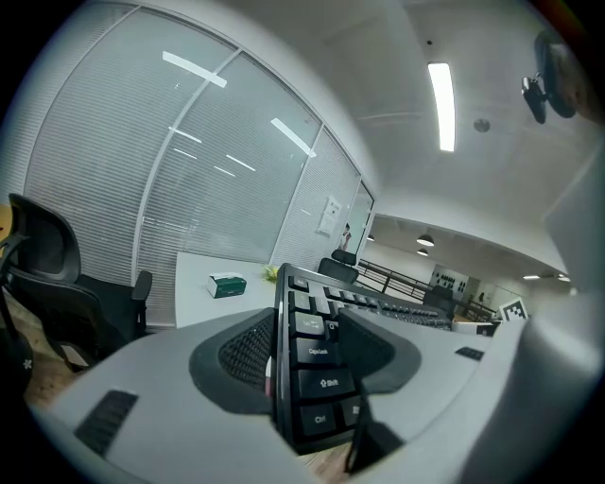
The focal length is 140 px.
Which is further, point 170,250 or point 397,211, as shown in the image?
point 397,211

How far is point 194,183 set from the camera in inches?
29.14

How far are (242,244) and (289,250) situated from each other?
518 mm

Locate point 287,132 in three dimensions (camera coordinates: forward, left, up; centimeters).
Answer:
(105.3, 13.5, 94.0)

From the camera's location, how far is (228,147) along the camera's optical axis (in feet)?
2.639

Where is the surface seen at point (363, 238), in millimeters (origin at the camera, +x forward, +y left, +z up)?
(2739, -1203, 58)

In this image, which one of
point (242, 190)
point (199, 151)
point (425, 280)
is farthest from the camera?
point (425, 280)

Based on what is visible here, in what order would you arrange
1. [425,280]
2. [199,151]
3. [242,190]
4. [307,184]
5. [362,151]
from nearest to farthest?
[199,151] → [242,190] → [307,184] → [362,151] → [425,280]

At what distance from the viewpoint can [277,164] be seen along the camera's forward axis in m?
1.095

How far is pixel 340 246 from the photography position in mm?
2178

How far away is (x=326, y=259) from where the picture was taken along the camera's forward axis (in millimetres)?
1804

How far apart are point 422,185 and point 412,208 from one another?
1.751ft

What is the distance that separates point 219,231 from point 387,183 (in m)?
3.179

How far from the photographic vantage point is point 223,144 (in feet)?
2.540

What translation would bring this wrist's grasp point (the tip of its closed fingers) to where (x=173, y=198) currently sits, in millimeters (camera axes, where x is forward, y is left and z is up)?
(565, 804, 321)

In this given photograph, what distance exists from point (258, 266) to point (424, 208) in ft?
9.598

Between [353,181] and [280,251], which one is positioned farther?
[353,181]

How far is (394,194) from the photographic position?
255.5 centimetres

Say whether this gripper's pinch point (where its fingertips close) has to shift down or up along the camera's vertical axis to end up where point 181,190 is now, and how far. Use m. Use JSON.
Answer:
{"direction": "up", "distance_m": 0.370}

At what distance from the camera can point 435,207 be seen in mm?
2023

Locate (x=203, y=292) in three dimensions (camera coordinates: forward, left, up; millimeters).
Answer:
(529, 434, -223)

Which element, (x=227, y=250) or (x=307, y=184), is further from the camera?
(x=307, y=184)

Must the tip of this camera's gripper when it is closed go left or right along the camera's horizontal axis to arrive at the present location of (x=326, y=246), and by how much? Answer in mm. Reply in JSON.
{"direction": "right", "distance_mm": 303}

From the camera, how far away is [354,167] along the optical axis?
6.077 ft

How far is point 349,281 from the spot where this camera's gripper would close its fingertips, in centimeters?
162.5

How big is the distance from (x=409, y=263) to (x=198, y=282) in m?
7.020

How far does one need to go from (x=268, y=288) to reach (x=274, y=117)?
4.243ft
